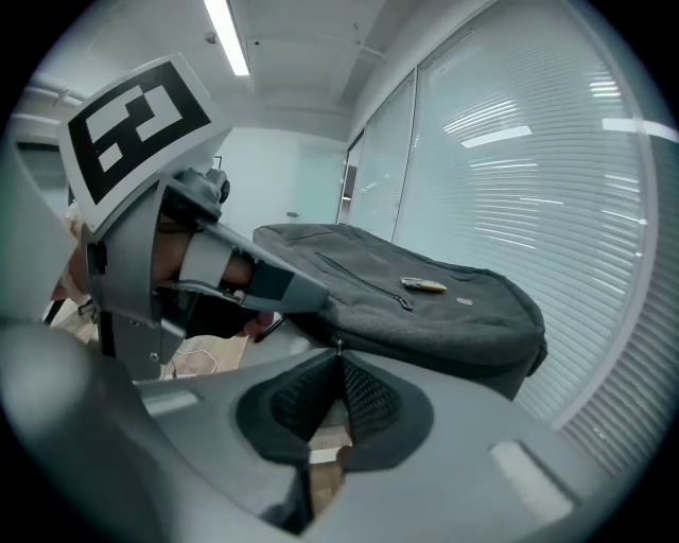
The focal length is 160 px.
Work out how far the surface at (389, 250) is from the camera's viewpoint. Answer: 38.7 cm.
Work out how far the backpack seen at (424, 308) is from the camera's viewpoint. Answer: 16.6 cm.
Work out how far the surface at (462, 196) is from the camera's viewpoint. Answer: 54.4 cm.
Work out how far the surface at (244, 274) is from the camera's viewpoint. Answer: 7.3 cm.
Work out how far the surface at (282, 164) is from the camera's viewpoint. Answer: 248.8 cm.
